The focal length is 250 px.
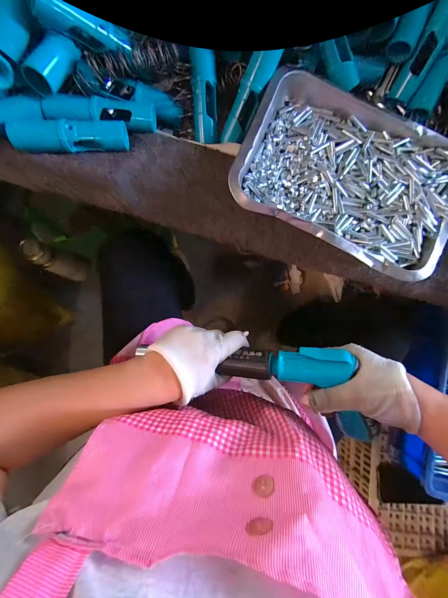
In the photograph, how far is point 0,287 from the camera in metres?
0.582

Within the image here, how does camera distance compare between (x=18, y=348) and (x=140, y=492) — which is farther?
(x=18, y=348)

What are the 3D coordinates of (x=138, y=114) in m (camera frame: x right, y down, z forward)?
(-0.100, -0.214, 0.288)

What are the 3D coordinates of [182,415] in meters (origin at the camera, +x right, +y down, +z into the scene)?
(-0.040, 0.112, 0.237)

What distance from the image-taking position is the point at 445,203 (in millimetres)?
286

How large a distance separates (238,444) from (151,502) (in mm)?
82

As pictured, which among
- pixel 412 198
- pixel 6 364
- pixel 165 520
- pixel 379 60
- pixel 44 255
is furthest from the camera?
pixel 44 255

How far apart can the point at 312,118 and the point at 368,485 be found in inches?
31.05

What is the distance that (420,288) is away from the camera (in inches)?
13.00

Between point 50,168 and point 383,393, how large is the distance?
0.428 metres

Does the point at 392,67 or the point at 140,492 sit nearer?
the point at 140,492

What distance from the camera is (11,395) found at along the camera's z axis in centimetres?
23.8

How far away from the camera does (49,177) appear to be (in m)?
0.305

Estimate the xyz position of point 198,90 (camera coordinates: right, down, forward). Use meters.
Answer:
(-0.029, -0.244, 0.289)

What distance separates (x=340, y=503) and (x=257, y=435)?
78mm

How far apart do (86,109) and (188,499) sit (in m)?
0.387

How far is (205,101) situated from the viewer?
293mm

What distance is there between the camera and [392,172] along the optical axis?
290mm

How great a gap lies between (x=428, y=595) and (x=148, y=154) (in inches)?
36.60

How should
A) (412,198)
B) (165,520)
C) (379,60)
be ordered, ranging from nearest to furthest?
(165,520) < (412,198) < (379,60)

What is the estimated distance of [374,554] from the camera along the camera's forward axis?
172 mm

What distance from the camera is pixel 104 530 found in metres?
0.148
